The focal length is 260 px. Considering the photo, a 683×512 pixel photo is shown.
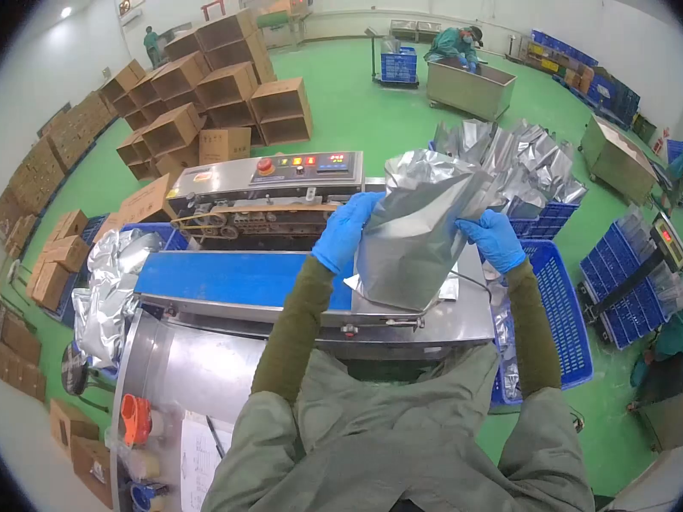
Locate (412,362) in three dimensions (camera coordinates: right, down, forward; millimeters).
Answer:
(295, 447, 1007)

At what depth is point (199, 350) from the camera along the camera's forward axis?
0.65 metres

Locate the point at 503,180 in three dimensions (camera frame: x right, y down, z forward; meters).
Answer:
(0.693, -0.329, 0.942)

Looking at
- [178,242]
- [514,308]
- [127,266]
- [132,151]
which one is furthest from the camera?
[132,151]

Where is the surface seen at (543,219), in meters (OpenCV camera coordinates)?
(1.121, -0.215, 1.136)

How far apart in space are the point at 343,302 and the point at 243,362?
32.7cm

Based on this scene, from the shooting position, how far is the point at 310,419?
1.733 ft

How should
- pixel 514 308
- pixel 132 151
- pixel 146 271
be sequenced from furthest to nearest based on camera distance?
pixel 132 151 > pixel 146 271 > pixel 514 308

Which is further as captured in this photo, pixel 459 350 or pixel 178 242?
pixel 178 242

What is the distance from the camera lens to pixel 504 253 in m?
0.33

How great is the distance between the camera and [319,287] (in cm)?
35.7

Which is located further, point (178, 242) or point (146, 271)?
point (178, 242)

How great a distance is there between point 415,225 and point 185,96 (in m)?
2.44

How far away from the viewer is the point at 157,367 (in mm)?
631

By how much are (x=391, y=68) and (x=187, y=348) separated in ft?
12.54

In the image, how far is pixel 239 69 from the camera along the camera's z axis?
1683 millimetres

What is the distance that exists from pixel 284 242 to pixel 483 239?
1.758 ft

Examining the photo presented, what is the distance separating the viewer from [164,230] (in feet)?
3.13

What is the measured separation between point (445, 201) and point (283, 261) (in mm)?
439

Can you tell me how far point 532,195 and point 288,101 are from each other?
1881 mm

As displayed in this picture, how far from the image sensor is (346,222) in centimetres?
35.6

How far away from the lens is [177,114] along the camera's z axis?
1.73 metres

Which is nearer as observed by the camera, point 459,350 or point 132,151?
point 459,350
